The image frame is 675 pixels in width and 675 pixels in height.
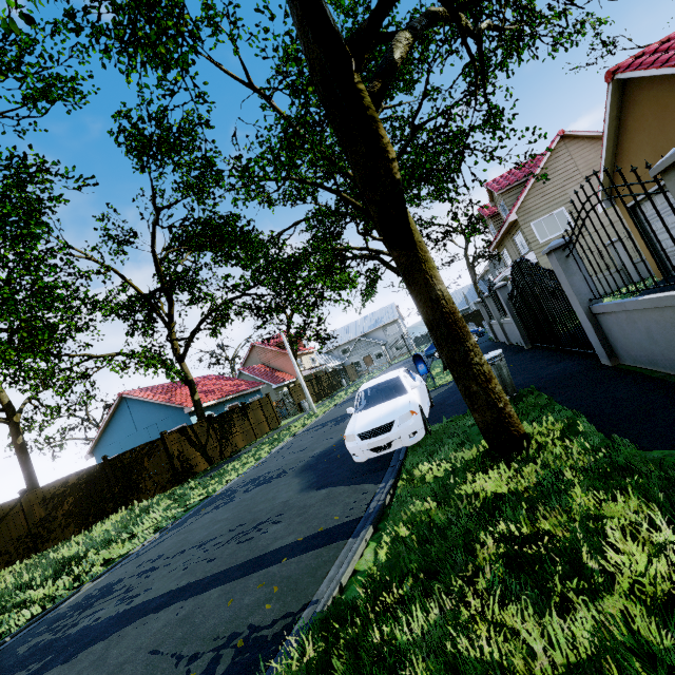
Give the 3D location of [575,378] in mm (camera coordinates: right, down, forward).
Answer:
(4473, 764, 6348)

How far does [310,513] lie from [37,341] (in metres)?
18.0

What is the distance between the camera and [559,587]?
7.16 ft

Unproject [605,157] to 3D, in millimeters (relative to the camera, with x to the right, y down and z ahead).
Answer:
(8158, -5465, 10258)

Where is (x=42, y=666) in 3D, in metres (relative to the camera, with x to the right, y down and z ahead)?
(-3.91, 4.35, 4.47)

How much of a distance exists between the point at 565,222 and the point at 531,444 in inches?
848

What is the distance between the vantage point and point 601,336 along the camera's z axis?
20.3ft

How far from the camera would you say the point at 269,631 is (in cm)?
324

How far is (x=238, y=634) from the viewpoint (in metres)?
3.38

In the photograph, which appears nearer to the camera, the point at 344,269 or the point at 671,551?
the point at 671,551

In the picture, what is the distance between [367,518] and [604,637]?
326 cm

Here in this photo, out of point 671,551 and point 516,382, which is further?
point 516,382

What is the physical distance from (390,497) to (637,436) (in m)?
3.14

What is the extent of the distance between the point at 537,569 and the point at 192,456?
1753cm

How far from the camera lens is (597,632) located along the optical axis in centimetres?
191

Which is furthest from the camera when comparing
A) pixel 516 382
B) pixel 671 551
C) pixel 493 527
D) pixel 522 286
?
pixel 522 286

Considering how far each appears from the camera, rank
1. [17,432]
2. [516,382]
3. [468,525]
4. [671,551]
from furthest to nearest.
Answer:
[17,432] → [516,382] → [468,525] → [671,551]

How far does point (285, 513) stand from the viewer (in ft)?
20.6

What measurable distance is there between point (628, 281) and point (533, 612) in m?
20.1

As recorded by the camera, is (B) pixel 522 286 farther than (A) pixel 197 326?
No

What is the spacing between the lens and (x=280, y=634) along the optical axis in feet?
10.3

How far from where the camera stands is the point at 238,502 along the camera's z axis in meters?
8.55

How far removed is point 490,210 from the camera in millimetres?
26469
